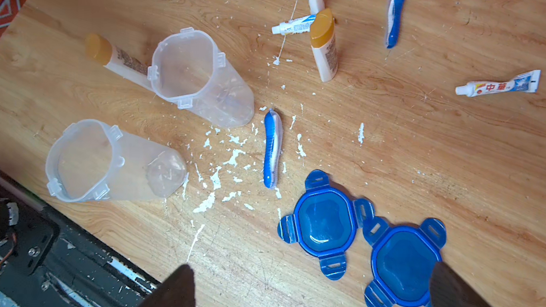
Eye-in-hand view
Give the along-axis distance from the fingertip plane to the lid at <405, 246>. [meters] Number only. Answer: 0.177
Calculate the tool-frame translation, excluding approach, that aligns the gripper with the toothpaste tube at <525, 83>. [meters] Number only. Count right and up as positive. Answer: [0.281, -0.026]
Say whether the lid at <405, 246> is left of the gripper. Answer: No
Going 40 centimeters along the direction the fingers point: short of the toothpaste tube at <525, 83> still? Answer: No
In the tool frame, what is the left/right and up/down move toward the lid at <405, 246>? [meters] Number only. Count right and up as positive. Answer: [0.114, -0.191]
